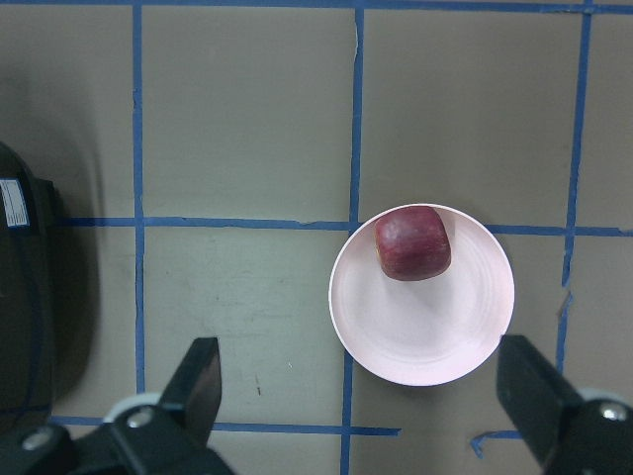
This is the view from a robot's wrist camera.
Which side of the apple do I put my fingers on to slide it closer to the gripper, left or right, in the camera view?
right
In standard image coordinates, is the x value of the plate at <422, 332> greater than half the image width?
yes
After a vertical cut through the gripper's center, which piece, right or left, should I keep to get rid of the apple?
left
